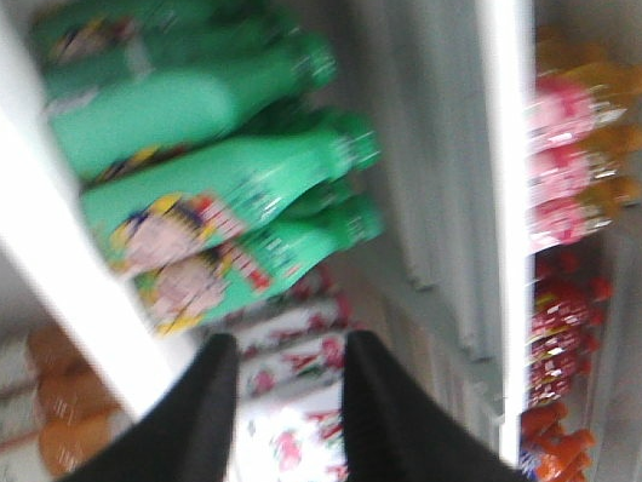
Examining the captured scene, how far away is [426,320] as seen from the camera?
2.376 feet

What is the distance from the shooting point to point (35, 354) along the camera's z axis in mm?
696

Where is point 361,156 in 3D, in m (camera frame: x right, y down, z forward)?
(0.030, -0.063, 0.447)

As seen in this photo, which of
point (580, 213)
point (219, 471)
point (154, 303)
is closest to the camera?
point (219, 471)

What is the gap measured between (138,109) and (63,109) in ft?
0.169

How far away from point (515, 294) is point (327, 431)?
0.304 metres

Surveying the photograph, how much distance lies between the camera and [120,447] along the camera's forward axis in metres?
0.077

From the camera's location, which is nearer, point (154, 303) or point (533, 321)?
point (154, 303)

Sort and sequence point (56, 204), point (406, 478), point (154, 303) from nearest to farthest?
point (406, 478) → point (56, 204) → point (154, 303)

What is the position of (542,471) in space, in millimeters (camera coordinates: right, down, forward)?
(364, 382, 1025)

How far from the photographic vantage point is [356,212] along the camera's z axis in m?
0.516

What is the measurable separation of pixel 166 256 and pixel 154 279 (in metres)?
0.065

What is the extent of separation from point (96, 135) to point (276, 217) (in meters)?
0.152

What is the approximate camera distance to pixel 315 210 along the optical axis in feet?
1.636

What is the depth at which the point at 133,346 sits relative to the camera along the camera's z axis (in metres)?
0.431

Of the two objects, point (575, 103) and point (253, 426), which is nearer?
point (575, 103)

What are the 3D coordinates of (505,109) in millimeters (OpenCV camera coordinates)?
(116, -83, 381)

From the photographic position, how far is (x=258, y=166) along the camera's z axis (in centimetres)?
39.6

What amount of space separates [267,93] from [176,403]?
382 millimetres

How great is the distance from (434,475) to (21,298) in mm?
808

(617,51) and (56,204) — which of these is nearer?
(56,204)

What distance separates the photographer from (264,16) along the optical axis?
0.527 m

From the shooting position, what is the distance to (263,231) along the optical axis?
0.463 metres
